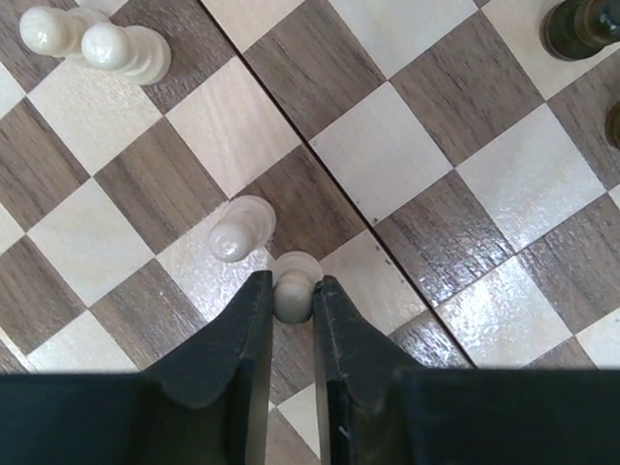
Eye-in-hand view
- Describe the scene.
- A wooden chessboard with light and brown squares is seen from above, with a dark seam running diagonally across it. Four cream pieces stand on the left and centre, and parts of dark pieces show at the right edge. Two black gripper fingers reach in from the bottom, on either side of one of the cream pieces.
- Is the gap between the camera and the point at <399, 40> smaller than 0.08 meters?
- Nope
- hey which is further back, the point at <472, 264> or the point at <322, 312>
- The point at <472, 264>.
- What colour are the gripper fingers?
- The gripper fingers are black.
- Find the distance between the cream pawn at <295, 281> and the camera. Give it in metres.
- The cream pawn at <295, 281> sits about 0.137 meters away.
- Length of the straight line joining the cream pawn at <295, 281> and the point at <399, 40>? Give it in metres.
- Roughly 0.071 meters.
